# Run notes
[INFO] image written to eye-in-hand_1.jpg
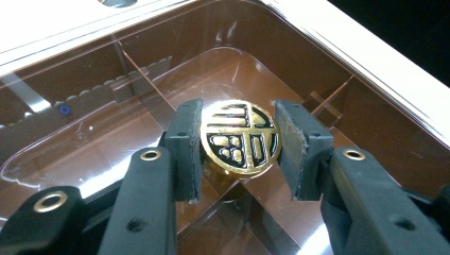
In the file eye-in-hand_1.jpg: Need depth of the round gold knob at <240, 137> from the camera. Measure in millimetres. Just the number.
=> 103
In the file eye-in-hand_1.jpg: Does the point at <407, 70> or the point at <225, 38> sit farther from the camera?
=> point at <407, 70>
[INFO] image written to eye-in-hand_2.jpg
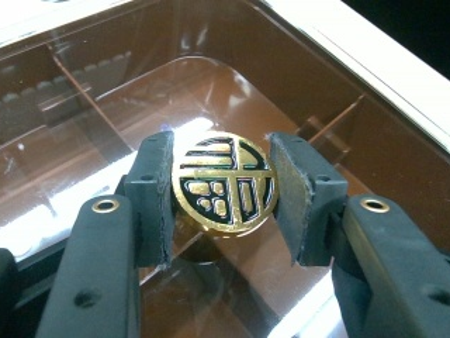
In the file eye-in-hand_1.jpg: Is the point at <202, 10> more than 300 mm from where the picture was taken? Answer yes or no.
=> No
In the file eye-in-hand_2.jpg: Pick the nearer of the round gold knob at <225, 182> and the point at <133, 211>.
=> point at <133, 211>
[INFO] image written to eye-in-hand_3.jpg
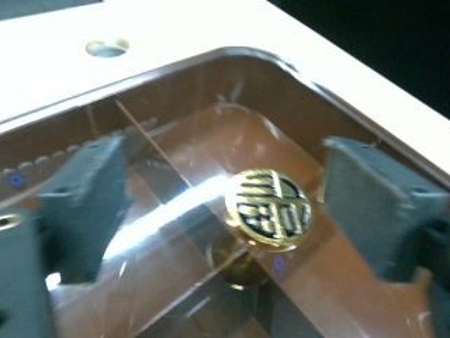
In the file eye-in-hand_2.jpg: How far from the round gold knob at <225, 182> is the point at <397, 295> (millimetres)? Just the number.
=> 61
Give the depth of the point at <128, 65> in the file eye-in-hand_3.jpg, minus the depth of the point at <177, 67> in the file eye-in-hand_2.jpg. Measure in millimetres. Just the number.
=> 65
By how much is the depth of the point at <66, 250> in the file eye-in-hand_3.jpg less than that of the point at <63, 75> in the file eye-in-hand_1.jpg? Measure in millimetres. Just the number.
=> 72
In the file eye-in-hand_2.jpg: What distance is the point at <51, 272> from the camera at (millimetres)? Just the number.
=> 67
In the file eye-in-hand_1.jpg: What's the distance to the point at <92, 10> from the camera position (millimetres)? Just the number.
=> 252
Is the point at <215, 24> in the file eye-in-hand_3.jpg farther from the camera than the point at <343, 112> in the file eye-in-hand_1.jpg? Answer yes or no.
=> Yes
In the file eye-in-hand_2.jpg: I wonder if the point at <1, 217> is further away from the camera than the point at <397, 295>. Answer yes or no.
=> Yes
